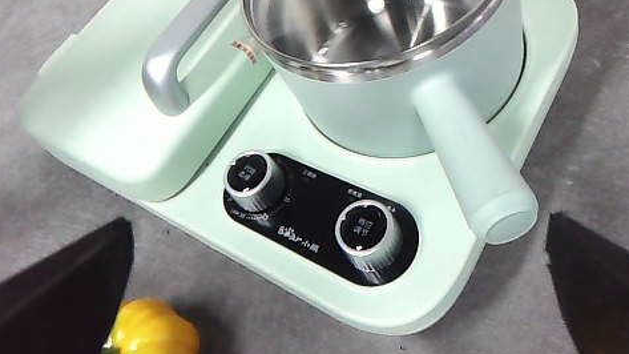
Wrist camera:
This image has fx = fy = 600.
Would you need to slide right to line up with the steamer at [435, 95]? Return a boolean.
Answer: True
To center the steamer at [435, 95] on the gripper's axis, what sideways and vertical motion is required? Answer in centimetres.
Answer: Shift 4.7 centimetres to the right and 3.7 centimetres down.
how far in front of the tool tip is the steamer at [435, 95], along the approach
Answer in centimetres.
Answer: Estimated 17.3 centimetres.
